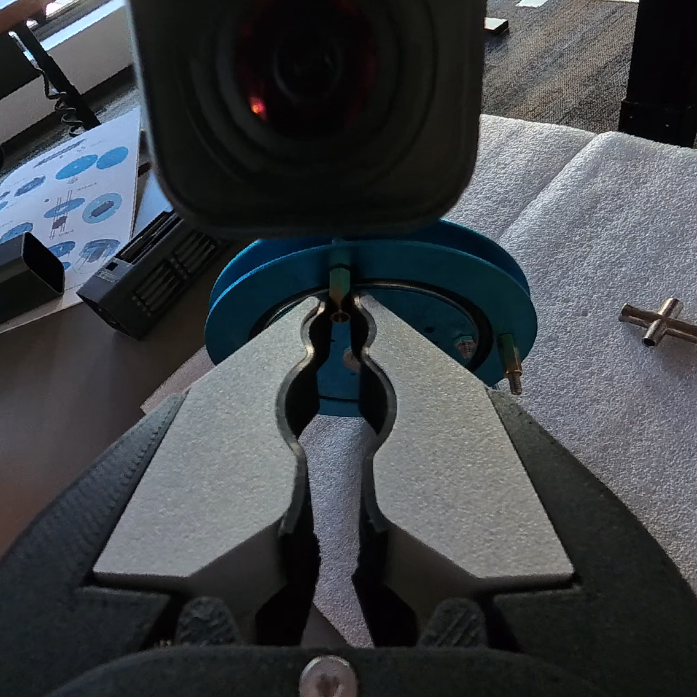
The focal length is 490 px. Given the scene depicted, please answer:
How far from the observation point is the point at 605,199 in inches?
10.86

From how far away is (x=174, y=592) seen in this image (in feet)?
0.208

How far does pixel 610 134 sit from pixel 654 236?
0.094m

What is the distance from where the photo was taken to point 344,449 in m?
0.233

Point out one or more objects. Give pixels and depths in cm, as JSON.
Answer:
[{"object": "black slotted bit case", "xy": [150, 283], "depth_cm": 32.4}, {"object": "cross-shaped metal wrench", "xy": [680, 331], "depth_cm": 21.0}, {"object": "short green-and-brass standoff post", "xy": [339, 287], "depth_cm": 14.0}, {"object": "spool", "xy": [393, 264], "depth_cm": 14.4}]

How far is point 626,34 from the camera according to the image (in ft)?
5.377

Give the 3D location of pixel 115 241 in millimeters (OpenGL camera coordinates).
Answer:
(-201, 94, -422)

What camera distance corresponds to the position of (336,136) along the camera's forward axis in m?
0.059

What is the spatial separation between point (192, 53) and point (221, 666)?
67mm

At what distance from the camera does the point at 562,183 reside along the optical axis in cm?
29.2

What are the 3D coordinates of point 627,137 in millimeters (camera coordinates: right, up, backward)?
(169, 129, -300)

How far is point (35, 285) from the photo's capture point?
1.236 feet

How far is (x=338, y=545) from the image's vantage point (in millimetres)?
208
